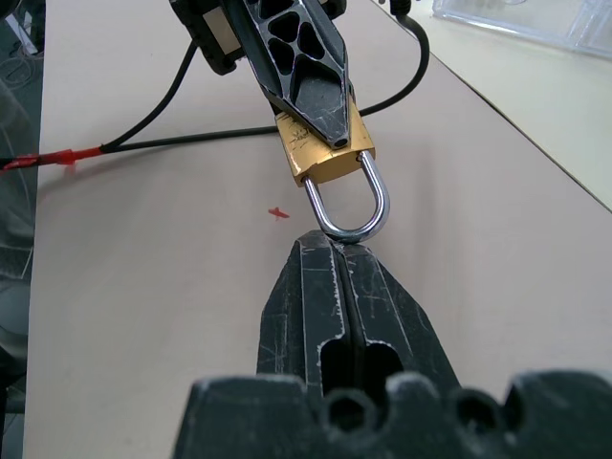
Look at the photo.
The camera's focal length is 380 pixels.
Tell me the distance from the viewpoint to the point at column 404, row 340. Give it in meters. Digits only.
0.063
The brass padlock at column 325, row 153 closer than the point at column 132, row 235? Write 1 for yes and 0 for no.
1
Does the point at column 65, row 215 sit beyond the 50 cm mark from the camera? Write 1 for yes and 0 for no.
0
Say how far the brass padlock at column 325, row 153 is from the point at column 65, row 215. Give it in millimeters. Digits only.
222
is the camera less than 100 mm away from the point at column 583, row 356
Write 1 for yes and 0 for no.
0
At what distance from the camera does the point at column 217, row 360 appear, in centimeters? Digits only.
19.8
